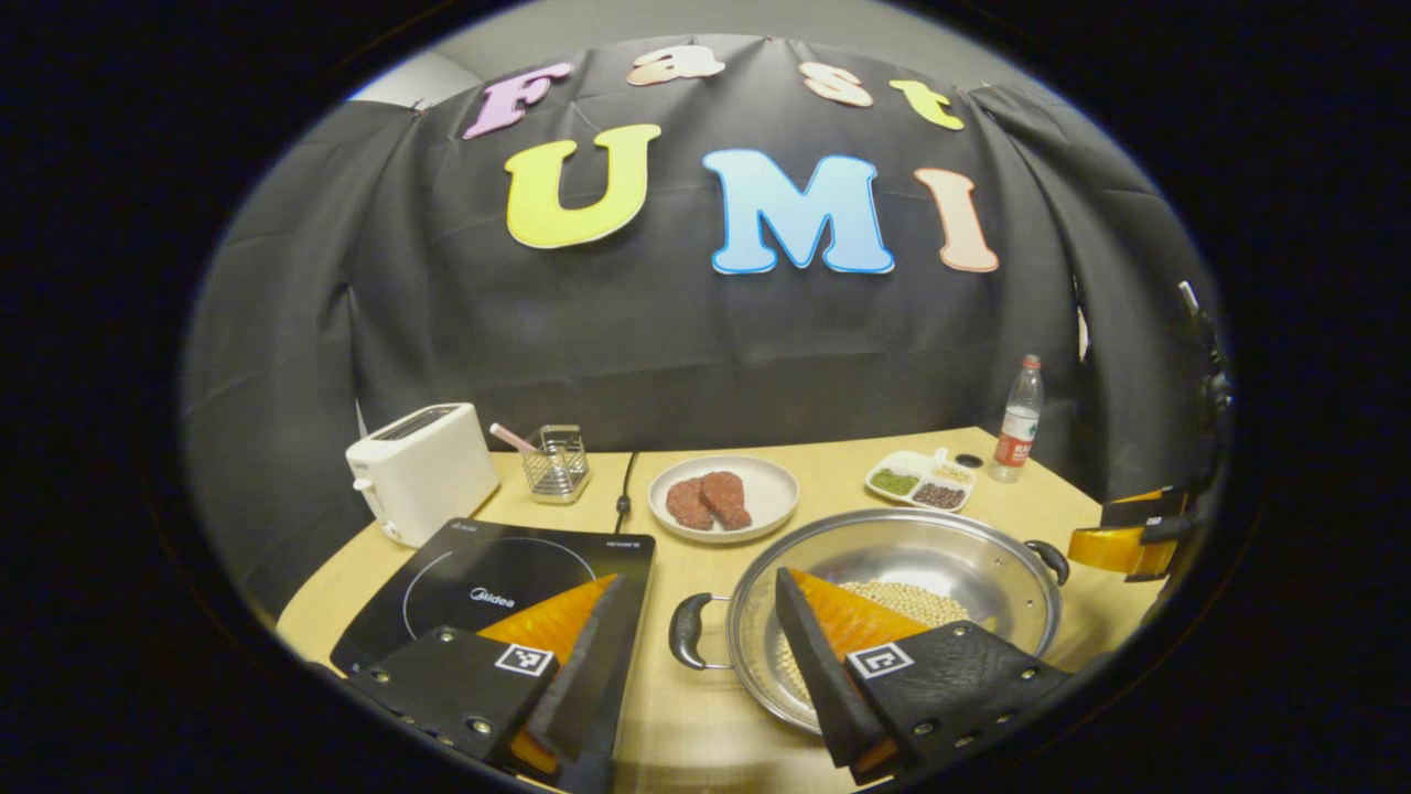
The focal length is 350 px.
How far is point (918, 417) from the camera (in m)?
0.700
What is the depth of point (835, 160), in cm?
54.5
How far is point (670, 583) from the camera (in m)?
0.350
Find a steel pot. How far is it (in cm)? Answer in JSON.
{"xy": [933, 549], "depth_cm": 28.0}
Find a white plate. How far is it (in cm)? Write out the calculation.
Pixel: (772, 486)
Opposite edges: (648, 499), (796, 499)
Size in pixels = 796 - 648 = 148 px
Actual size ≈ 21.7 cm
Distance from the camera = focal length × actual size / size in pixels = 350 × 21.7 / 148 = 51.3 cm
